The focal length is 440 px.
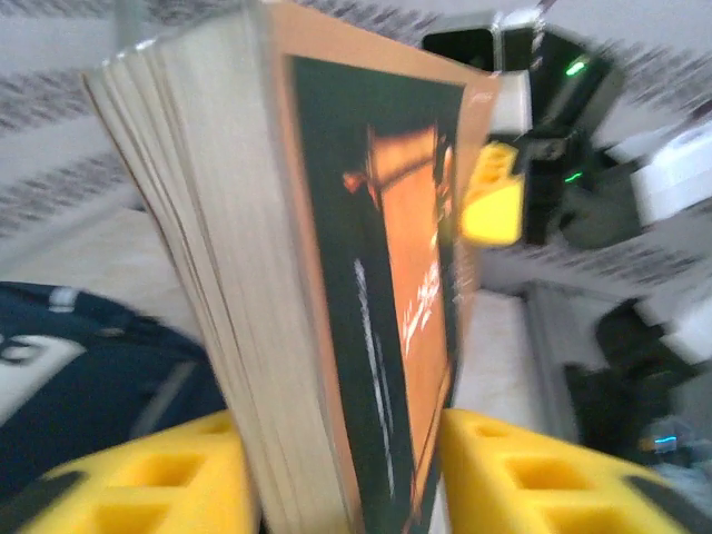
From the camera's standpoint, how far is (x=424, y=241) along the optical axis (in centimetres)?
13.4

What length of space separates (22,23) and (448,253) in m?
0.669

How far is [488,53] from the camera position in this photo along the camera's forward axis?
0.773ft

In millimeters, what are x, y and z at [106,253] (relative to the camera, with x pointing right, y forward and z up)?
(-366, 657, 27)

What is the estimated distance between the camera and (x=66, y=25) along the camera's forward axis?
61.2cm

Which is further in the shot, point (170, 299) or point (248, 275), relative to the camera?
point (170, 299)

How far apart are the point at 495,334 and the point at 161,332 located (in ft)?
1.420

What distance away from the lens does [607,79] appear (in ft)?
0.958

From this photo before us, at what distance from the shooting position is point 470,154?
8.05 inches

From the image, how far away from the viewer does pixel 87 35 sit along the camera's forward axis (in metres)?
0.648

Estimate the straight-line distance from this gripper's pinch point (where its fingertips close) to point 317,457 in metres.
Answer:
0.021

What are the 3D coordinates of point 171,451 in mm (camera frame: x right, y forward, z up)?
(-29, 71, -29)

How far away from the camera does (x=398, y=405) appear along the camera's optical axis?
0.352ft

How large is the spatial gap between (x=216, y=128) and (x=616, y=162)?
1.149 ft

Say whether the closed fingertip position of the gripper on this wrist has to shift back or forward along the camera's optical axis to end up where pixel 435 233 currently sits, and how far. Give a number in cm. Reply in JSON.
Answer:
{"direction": "forward", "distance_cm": 5.5}

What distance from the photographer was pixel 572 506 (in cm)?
5.8

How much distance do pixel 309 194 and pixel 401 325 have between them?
0.054 m

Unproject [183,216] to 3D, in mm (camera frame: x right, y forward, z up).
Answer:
(-23, 61, 8)

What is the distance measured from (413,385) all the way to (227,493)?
0.066m

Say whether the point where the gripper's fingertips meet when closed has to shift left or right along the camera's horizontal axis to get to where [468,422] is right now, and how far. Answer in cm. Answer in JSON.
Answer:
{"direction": "right", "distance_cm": 2.2}

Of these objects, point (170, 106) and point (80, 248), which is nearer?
point (170, 106)

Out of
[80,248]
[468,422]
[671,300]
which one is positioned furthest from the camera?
[80,248]

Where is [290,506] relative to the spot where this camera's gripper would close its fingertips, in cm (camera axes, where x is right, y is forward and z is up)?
(-1.1, -1.7, -0.8)

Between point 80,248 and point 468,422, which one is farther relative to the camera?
point 80,248

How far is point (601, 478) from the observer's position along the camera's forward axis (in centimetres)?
6.3

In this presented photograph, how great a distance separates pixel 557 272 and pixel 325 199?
0.753 metres

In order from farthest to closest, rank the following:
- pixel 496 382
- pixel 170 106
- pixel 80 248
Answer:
pixel 80 248, pixel 496 382, pixel 170 106
